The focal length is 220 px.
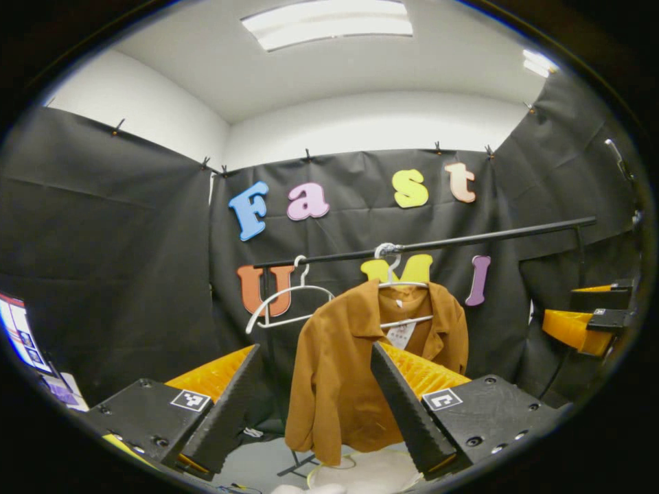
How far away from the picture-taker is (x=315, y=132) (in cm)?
163.0

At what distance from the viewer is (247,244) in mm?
1122

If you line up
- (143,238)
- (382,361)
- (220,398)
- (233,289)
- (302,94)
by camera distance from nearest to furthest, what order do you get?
1. (220,398)
2. (382,361)
3. (143,238)
4. (233,289)
5. (302,94)

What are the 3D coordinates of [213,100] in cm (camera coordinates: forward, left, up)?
(157.4, 119.4, 175.9)

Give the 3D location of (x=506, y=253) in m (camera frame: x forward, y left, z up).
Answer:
(0.854, -0.901, -0.031)

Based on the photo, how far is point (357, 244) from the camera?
3.339 feet

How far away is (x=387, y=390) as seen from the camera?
0.104 metres

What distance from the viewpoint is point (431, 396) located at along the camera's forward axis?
66 millimetres

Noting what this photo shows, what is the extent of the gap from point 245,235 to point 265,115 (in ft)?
5.618

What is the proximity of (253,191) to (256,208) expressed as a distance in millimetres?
127

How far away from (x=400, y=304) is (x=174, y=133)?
216.2cm

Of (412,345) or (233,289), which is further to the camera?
(233,289)

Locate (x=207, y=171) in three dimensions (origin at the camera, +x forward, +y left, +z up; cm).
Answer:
(115.4, 75.0, 53.4)

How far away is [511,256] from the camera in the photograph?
2.765 ft

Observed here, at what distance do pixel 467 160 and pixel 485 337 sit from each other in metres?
1.070

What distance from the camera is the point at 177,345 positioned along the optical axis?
743 mm

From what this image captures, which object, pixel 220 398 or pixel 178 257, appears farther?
pixel 178 257

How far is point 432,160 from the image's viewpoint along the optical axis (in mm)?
1027

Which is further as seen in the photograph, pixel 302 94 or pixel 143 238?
pixel 302 94

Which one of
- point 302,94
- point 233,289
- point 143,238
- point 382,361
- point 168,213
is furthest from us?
point 302,94

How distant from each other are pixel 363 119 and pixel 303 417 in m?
2.014

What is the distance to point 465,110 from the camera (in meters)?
1.267

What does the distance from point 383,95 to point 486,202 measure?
1516mm
